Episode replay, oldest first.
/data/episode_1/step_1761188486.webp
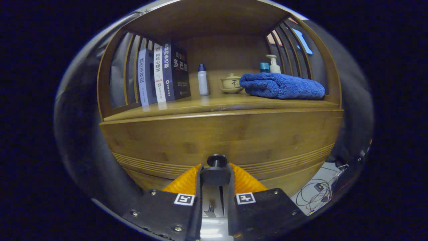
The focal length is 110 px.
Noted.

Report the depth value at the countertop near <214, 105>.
13.5 centimetres
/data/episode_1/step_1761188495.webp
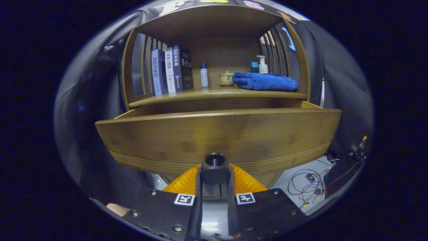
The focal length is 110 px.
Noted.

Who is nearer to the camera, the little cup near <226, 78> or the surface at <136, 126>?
the surface at <136, 126>
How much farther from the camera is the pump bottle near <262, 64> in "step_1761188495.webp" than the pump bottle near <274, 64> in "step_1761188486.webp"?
9.3 centimetres
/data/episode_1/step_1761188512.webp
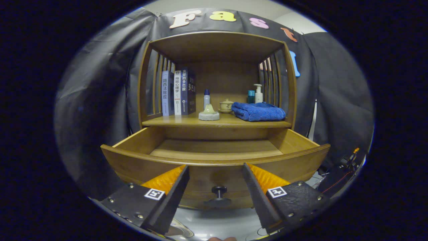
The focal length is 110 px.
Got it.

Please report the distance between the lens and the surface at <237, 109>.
42.8 centimetres
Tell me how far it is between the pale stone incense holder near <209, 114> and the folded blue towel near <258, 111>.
16.6 centimetres
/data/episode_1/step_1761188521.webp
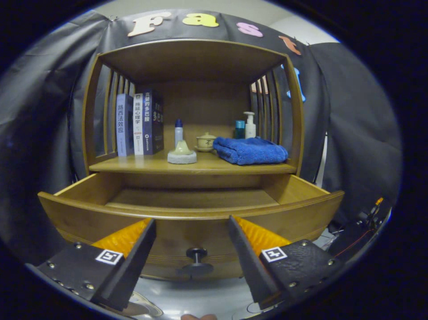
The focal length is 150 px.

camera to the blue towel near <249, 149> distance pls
34.0 centimetres
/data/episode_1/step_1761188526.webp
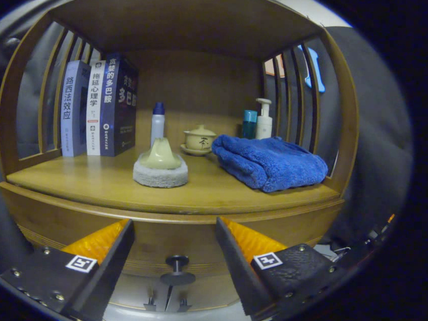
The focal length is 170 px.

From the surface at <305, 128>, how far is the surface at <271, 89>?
22.4 centimetres
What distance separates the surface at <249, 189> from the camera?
21.8 centimetres
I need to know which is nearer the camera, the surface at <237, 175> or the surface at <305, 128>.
the surface at <237, 175>
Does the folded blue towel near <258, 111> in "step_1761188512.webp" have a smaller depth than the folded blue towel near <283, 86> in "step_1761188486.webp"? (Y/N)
N
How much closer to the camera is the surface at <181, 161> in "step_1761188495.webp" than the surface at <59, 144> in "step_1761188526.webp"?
7.6 centimetres
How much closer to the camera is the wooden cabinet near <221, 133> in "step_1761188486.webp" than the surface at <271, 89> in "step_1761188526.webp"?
33.4 centimetres
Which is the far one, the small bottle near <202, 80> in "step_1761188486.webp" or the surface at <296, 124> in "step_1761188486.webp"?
the small bottle near <202, 80> in "step_1761188486.webp"
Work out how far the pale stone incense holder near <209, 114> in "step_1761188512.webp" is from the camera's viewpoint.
36.8 centimetres
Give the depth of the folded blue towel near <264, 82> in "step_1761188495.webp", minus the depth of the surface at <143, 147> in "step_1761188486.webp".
9.1 centimetres
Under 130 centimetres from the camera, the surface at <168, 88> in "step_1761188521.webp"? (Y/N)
Y
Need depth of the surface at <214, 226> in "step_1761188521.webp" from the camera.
14.1 centimetres
